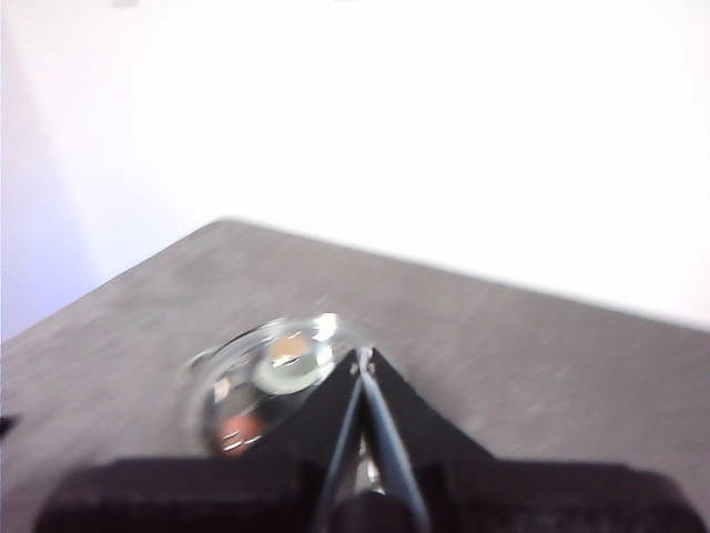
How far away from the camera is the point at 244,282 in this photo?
95.0 cm

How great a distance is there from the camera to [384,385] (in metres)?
0.106

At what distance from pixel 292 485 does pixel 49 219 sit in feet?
4.507

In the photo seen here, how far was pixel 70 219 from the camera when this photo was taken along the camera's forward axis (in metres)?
1.234

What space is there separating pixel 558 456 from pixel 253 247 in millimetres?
707

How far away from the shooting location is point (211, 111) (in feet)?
3.314

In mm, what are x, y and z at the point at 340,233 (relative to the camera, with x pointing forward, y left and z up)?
(1053, 50, 66)

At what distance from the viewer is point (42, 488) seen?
605 millimetres

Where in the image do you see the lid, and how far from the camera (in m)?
(267, 383), 0.570 m

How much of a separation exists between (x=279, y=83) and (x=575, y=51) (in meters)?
0.501

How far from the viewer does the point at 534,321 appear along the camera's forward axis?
0.800 m

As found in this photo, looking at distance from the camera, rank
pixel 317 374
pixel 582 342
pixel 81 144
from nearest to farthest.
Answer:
1. pixel 317 374
2. pixel 582 342
3. pixel 81 144

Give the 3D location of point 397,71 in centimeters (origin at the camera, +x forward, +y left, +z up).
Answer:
(80.6, -5.4, 31.1)

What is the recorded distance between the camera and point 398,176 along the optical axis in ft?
3.000

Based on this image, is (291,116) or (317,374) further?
(291,116)

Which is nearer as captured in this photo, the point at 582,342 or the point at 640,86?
the point at 640,86

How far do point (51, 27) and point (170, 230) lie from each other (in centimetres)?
49.5

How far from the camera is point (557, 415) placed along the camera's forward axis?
644 millimetres
